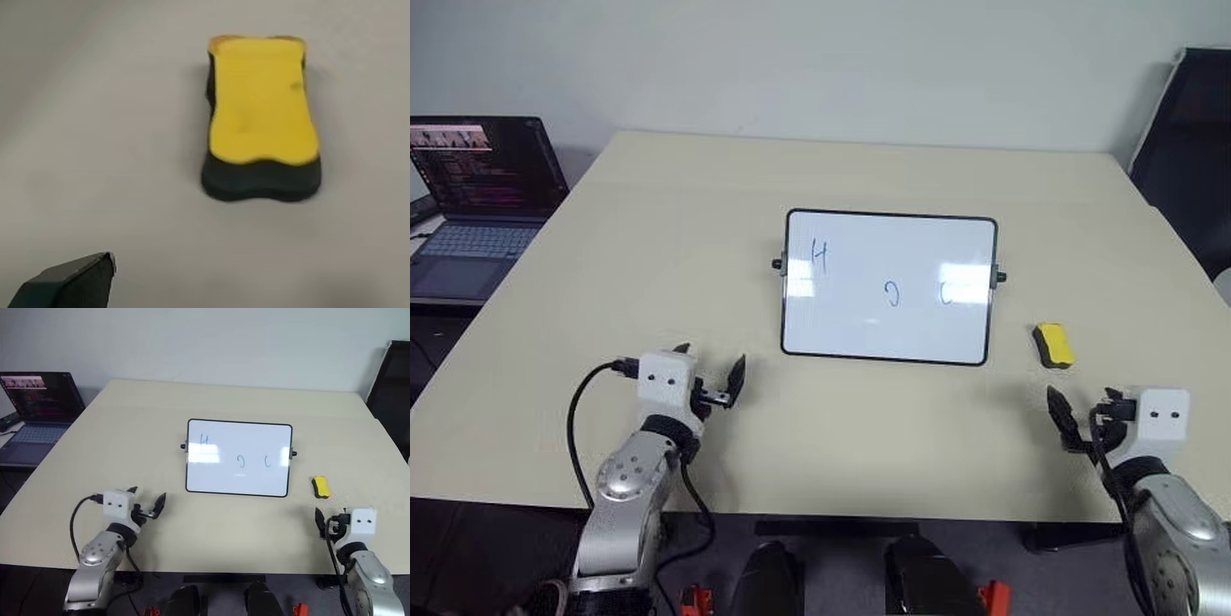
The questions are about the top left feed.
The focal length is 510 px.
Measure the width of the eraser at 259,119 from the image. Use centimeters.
3.3 centimeters
